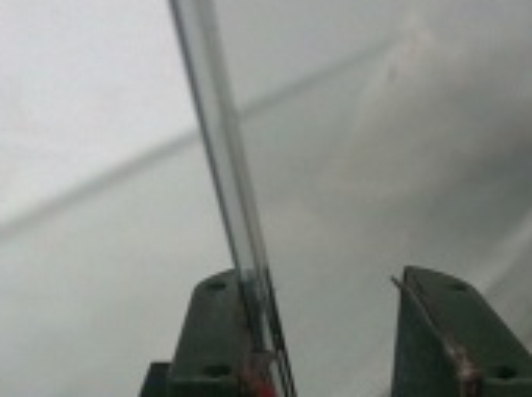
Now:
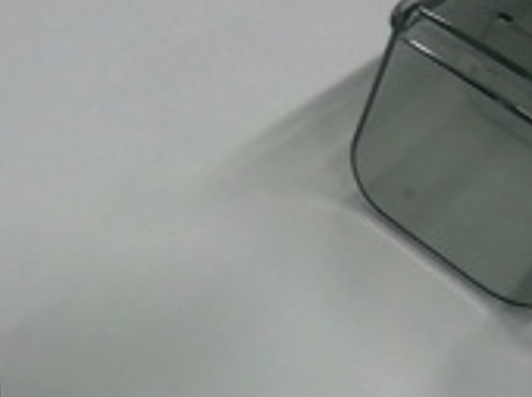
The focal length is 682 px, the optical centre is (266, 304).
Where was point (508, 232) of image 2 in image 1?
out of view
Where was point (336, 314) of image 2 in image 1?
out of view
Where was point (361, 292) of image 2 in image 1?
out of view
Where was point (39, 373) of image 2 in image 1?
out of view
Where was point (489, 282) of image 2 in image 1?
out of view
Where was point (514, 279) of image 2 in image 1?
out of view
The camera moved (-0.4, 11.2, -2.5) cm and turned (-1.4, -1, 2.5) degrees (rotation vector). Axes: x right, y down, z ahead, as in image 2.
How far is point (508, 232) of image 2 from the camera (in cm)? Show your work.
Match in image 1: out of view, so can't triangulate
Depth ≈ 14.7 cm
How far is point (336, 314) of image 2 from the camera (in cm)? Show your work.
Match in image 1: out of view, so can't triangulate
Depth ≈ 15.2 cm
